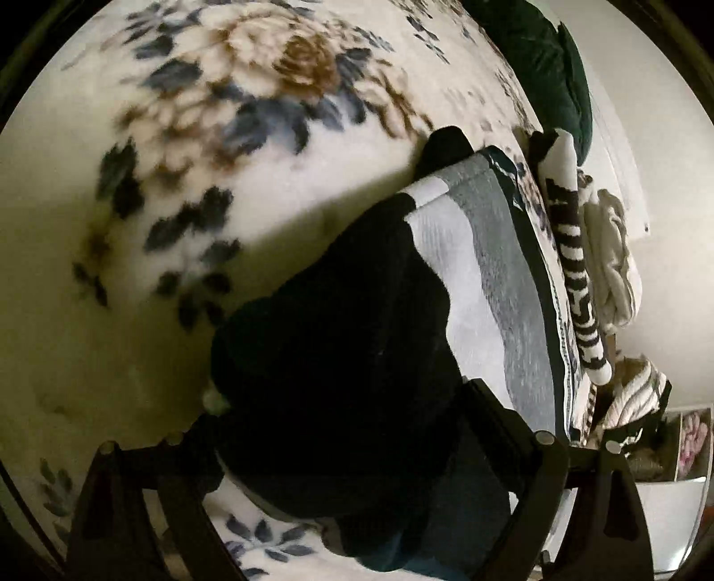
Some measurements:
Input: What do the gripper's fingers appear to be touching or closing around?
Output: A dark piece of clothing or cloth
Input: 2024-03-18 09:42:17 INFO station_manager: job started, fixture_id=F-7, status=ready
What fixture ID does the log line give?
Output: F-7
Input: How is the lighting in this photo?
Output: It is rather dim, with dark corners and deep shadows in the black fabric.
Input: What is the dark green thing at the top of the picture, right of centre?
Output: A pillow or cushion
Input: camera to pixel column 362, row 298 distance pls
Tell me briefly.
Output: Depth: 3.6 inches.
